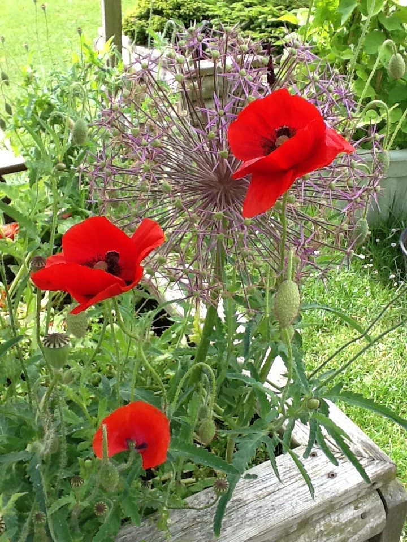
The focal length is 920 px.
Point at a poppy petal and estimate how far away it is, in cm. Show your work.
Pixel: (75, 280)
Endpoints: (31, 276), (125, 284)
Apparent size = √((125 - 31)² + (284 - 276)²) = 94 px
Real size ≈ 5.8 cm
Distance = focal length × real size / apparent size = 920 × 5.8 / 94 = 56.8 cm
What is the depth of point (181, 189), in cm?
67.7
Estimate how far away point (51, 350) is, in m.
0.614
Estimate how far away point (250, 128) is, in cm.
59.1
